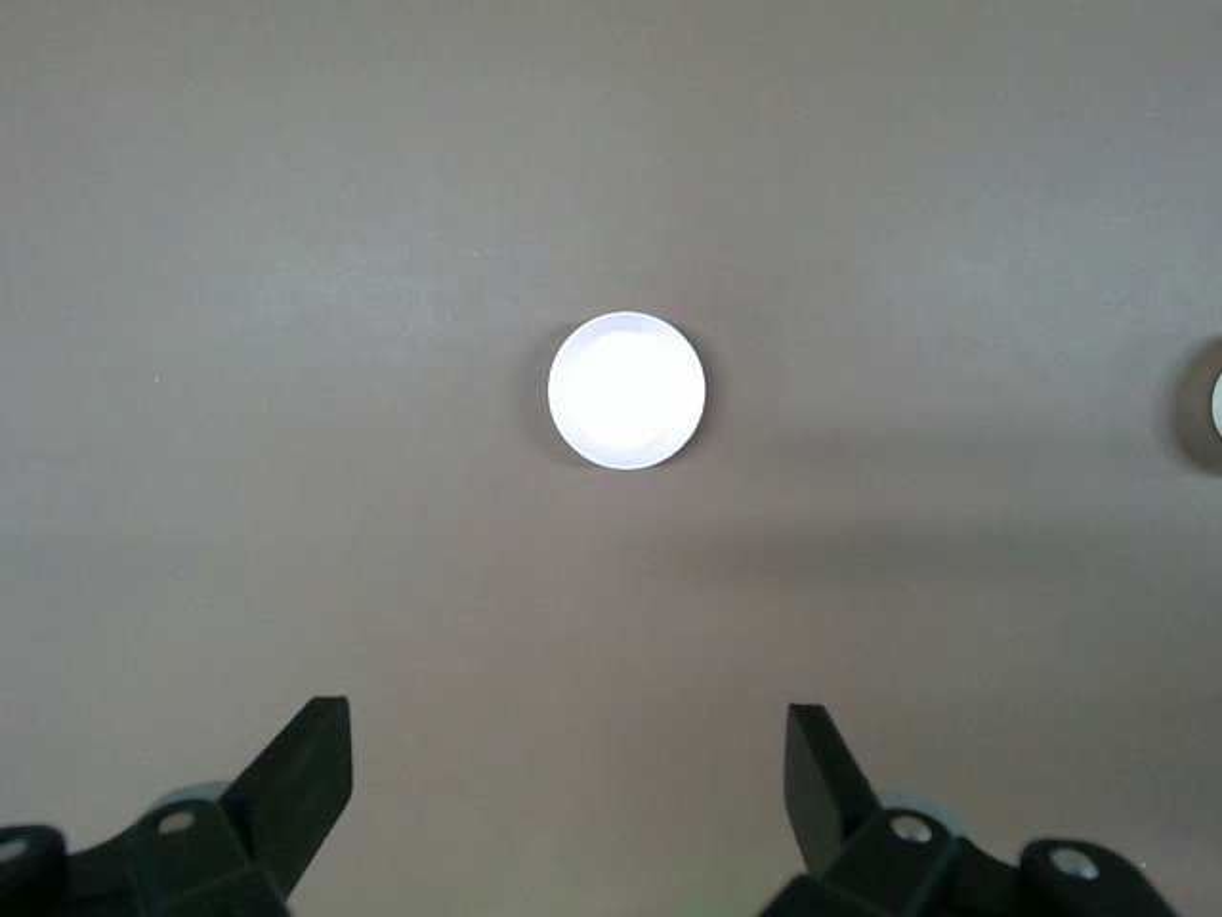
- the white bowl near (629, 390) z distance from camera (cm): 59.9
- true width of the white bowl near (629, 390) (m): 0.125
